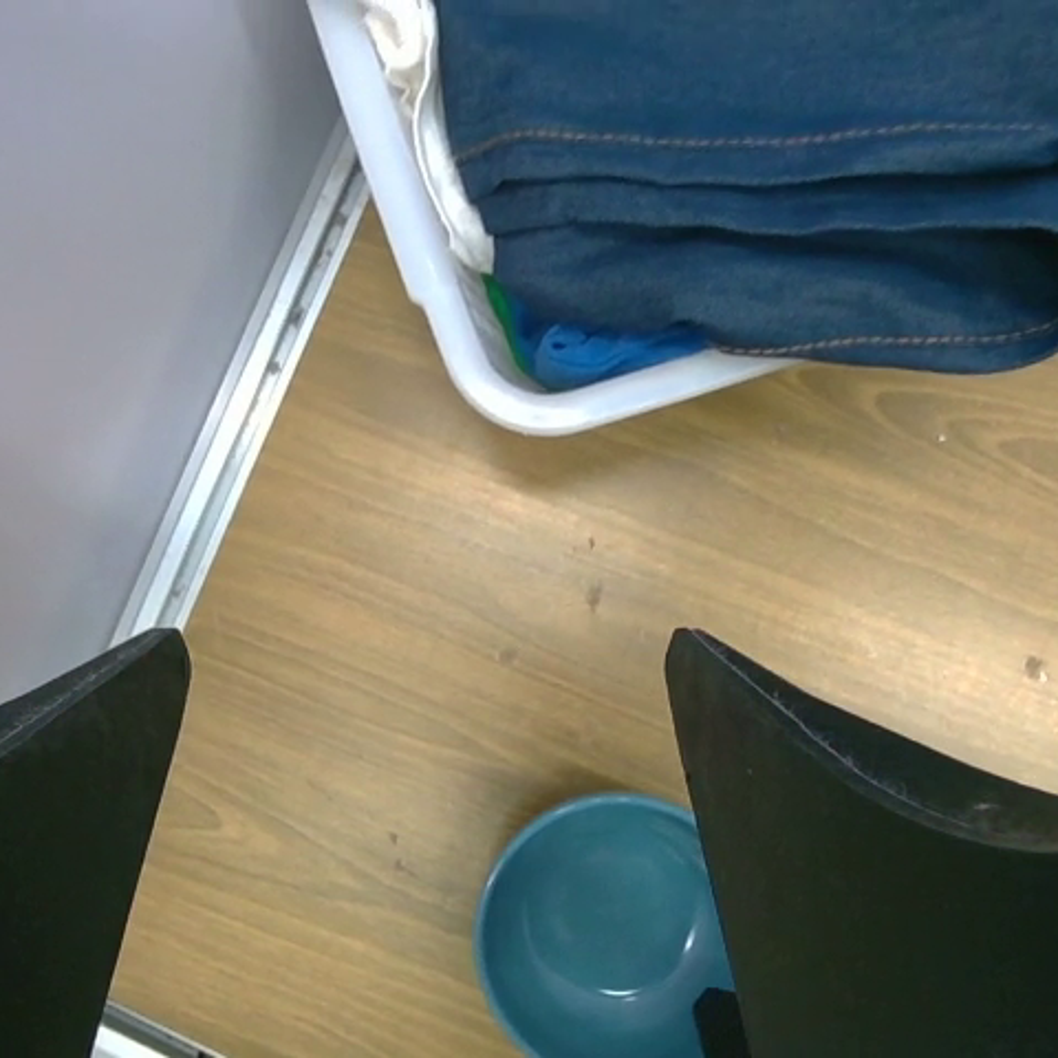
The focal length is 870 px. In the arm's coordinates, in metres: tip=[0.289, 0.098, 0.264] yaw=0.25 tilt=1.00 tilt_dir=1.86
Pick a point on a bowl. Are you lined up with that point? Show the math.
Bowl: pixel (598, 937)
Spot straight below the gripper: (483, 646)
Error right in the image ≈ 0.049 m
Error up in the image ≈ -0.127 m
Image right, in the arm's axes = (cos(yaw), sin(yaw)) = (cos(0.25), sin(0.25)) = (0.969, 0.247)
Image up, in the arm's axes = (-sin(yaw), cos(yaw)) = (-0.247, 0.969)
Move = error right × image right + error up × image up = 0.049 × (0.969, 0.247) + (-0.127) × (-0.247, 0.969) = (0.079, -0.111) m
New position = tip + move = (0.289, 0.098) + (0.079, -0.111) = (0.368, -0.013) m
Distance to move = √(0.079² + (-0.111)²) = 0.136 m
Lined up (within 0.02 m)? 0.136 ≥ 0.02, so no
